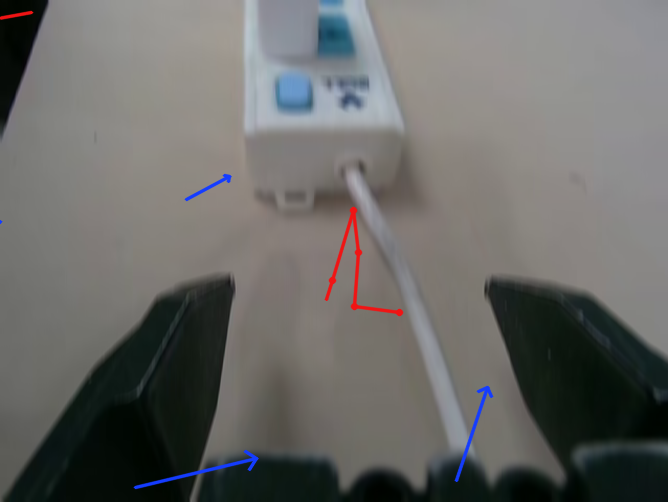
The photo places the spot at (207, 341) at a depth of three inches.
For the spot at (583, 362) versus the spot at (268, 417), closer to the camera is the spot at (583, 362).
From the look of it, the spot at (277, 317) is five inches from the camera.
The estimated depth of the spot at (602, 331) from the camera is three inches.
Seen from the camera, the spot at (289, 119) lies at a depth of five inches.
